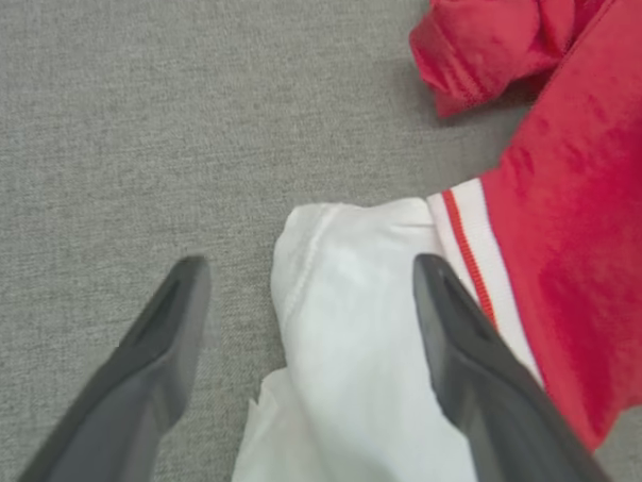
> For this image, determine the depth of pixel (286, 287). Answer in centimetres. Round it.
Maybe 16 centimetres.
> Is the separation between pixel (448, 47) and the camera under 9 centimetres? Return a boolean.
False
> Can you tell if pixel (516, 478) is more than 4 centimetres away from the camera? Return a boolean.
True
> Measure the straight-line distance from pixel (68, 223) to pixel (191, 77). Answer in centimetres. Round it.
Straight line: 7 centimetres.
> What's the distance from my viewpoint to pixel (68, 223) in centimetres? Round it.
Roughly 17 centimetres from the viewpoint.
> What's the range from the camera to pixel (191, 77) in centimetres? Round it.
20 centimetres or so.
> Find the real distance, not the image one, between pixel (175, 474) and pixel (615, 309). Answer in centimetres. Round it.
Approximately 14 centimetres.
